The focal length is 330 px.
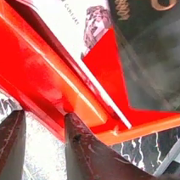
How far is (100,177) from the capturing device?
78mm

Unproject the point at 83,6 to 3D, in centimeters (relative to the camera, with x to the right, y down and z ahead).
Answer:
(-0.3, -4.2, 16.5)

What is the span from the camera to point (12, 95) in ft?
0.41

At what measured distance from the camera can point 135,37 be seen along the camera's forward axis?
0.355ft

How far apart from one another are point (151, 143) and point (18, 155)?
0.21 metres

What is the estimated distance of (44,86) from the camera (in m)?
0.12

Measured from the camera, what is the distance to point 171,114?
14.3 cm

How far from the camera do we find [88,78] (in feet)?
0.42

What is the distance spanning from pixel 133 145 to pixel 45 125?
159mm

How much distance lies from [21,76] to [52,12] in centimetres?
4.6

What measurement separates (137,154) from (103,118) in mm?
168

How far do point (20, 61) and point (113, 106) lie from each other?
0.05 m

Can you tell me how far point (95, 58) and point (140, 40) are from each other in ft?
0.22

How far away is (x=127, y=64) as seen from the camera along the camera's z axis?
119 mm

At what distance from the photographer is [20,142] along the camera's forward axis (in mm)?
130

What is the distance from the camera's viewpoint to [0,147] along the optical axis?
9.7 centimetres

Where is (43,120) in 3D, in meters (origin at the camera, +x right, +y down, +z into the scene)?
(-0.020, 0.013, 0.144)

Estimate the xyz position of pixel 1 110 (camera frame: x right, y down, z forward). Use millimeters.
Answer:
(-45, 11, 164)
